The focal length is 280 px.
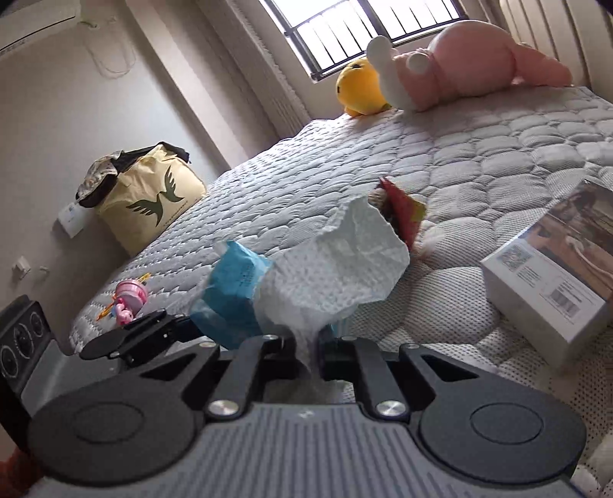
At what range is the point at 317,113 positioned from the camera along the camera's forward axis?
219.0cm

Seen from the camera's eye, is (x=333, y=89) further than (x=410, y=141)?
Yes

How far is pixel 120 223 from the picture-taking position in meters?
1.119

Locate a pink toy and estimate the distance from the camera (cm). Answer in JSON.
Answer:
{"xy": [128, 301], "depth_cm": 50.9}

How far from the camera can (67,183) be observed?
1132mm

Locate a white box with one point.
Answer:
[552, 276]

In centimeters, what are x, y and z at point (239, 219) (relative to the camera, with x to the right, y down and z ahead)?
(-15.7, -9.0, 65.7)

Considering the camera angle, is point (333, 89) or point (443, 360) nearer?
point (443, 360)

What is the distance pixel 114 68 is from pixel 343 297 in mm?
2208

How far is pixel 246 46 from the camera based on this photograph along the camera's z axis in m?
1.878

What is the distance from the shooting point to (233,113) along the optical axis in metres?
2.115

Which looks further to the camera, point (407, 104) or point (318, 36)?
point (318, 36)

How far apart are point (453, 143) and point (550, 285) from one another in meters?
0.368

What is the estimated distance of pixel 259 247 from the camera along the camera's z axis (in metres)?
0.447

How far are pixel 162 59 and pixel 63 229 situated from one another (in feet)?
4.545

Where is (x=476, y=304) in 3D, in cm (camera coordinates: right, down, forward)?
(11.5, 3.1, 16.7)

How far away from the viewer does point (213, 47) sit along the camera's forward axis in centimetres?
194.0

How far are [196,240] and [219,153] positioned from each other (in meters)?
1.441

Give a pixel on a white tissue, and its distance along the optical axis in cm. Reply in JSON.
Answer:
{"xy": [337, 268], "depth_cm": 11.5}

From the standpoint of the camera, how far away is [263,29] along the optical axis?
1.815 m
